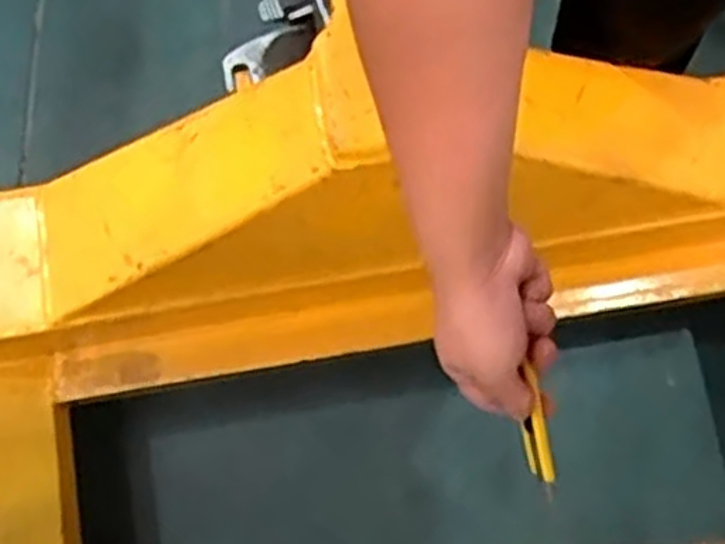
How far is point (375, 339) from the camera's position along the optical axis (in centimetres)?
102.9

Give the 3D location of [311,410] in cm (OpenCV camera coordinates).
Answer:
(-6.2, 17.2, 115.2)

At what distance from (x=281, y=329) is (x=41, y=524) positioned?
0.314 metres

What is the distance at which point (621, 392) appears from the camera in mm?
1169

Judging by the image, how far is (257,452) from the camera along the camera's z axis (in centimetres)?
113.2

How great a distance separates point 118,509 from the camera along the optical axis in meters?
1.091

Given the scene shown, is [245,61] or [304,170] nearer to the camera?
[304,170]

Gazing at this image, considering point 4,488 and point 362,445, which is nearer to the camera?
point 4,488

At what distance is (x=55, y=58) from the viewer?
1.307 m

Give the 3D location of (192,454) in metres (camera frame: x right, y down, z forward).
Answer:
(-0.206, 0.222, 1.133)

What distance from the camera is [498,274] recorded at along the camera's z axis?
0.483 m

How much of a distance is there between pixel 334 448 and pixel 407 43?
0.796m

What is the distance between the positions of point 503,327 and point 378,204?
0.321 metres

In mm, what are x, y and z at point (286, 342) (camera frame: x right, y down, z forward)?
(-82, 77, 1008)

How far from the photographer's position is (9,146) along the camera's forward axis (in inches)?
64.79

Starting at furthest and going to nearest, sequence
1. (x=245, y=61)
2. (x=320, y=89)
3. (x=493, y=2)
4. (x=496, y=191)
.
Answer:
(x=245, y=61), (x=320, y=89), (x=496, y=191), (x=493, y=2)

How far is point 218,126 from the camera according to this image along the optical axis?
2.635 ft

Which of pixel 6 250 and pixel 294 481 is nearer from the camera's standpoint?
pixel 6 250

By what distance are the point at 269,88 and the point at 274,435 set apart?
1.671 feet

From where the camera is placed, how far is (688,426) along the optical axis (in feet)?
3.742

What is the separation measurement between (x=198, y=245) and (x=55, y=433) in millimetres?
321

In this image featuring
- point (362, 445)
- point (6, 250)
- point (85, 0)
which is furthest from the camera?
point (85, 0)

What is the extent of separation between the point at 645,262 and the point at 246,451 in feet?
1.724
